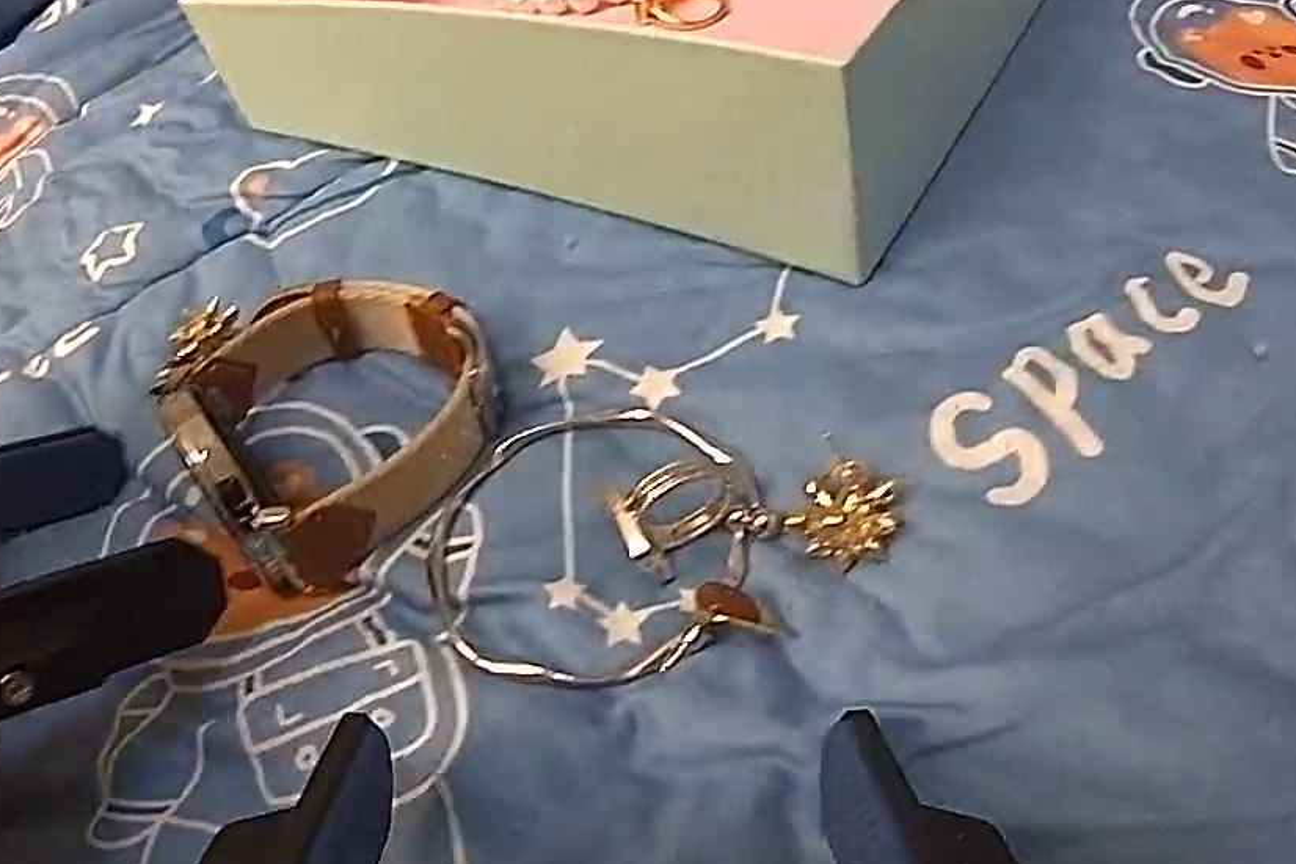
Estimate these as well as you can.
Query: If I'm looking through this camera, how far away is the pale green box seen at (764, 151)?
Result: 15.9 cm
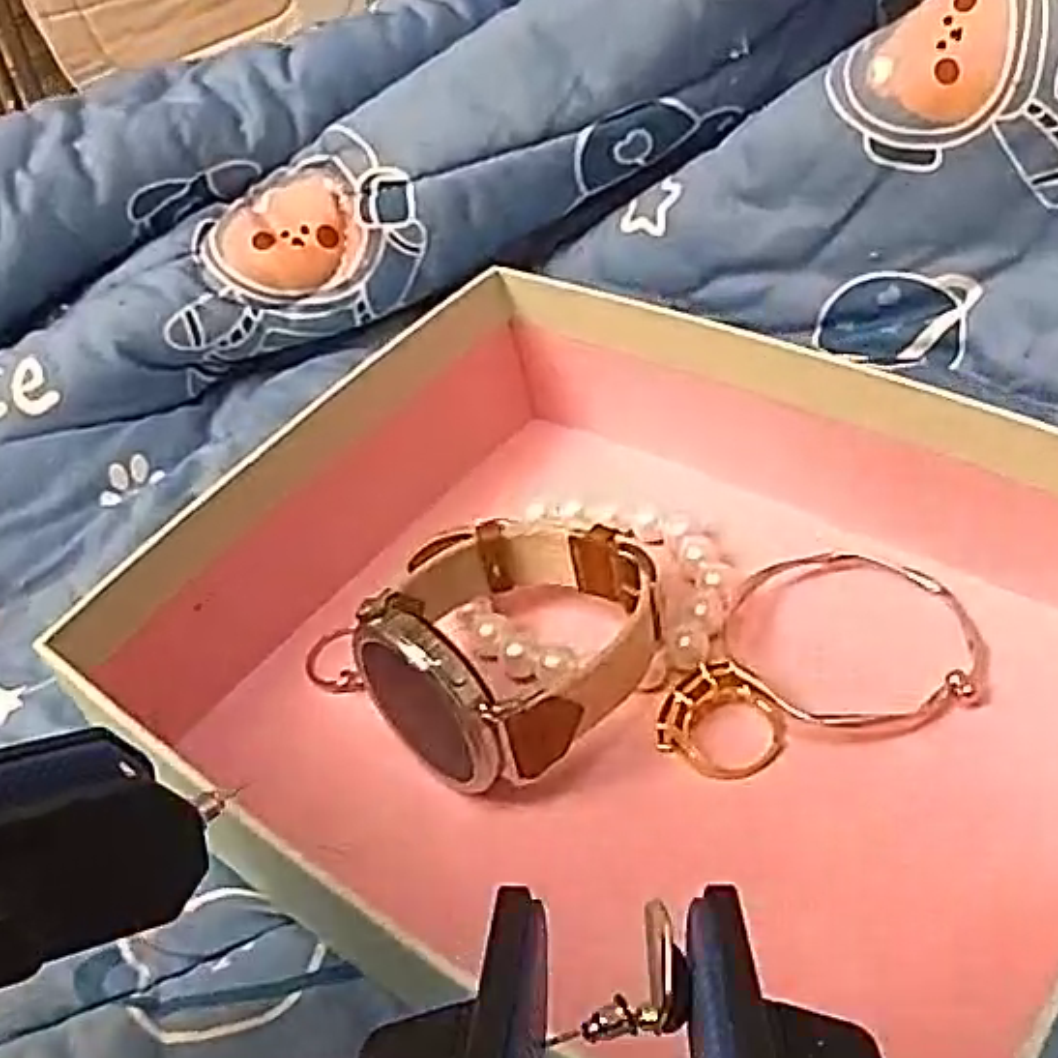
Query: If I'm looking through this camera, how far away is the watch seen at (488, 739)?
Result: 22.2 cm
